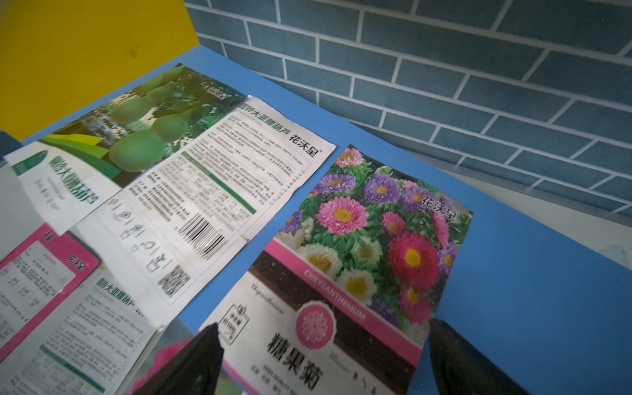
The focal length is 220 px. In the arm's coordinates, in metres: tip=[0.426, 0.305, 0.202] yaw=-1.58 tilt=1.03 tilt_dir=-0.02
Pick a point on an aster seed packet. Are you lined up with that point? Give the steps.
Aster seed packet: at (328, 310)
Spot straight below the gripper: (319, 338)
Error right in the picture ≈ 0.005 m
Error up in the picture ≈ 0.014 m
Picture right, in the arm's axes = (cos(yaw), sin(yaw)) = (cos(-1.58), sin(-1.58)) = (-0.009, -1.000)
Picture up, in the arm's axes = (-sin(yaw), cos(yaw)) = (1.000, -0.009)
Move = error right × picture right + error up × picture up = 0.005 × (-0.009, -1.000) + 0.014 × (1.000, -0.009) = (0.014, -0.005) m
Target = tip + move = (0.426, 0.305) + (0.014, -0.005) = (0.440, 0.300) m
Length of the move = √(0.014² + (-0.005)²) = 0.015 m
Lined up (within 0.02 m)? 0.015 < 0.02, so yes
